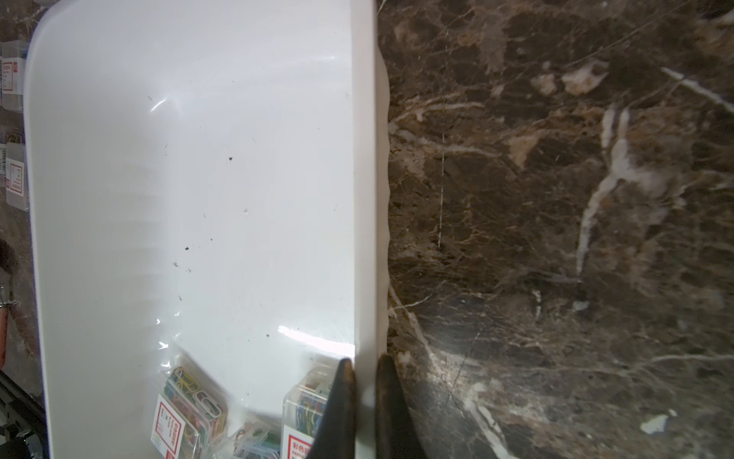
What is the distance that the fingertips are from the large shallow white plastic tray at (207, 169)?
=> 165 mm
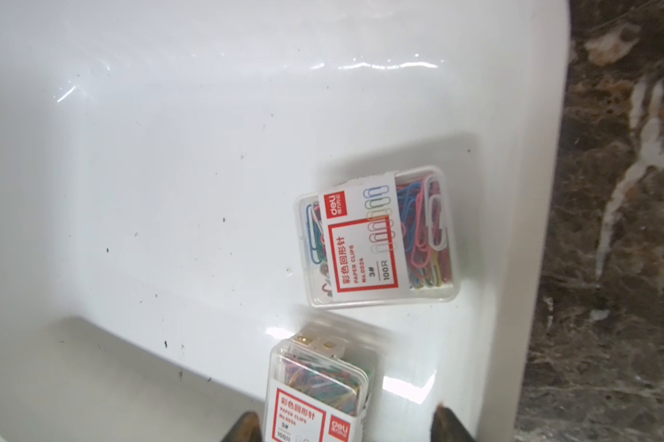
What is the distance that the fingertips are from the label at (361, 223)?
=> 74 mm
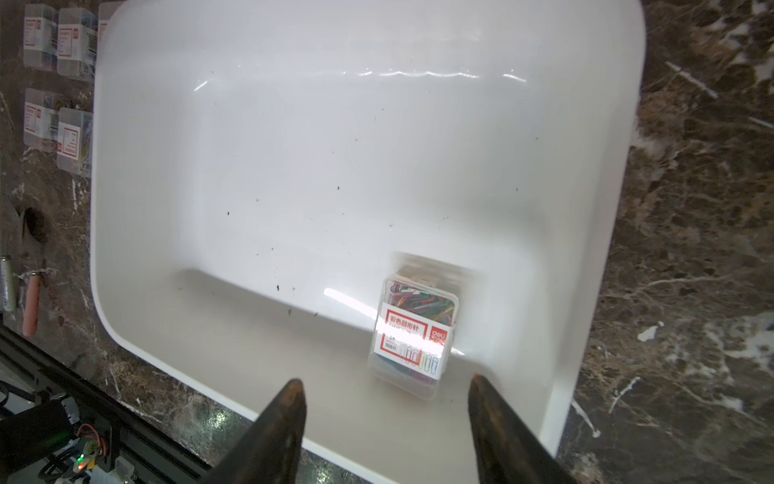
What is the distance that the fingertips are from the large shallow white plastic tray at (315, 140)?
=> 186 mm
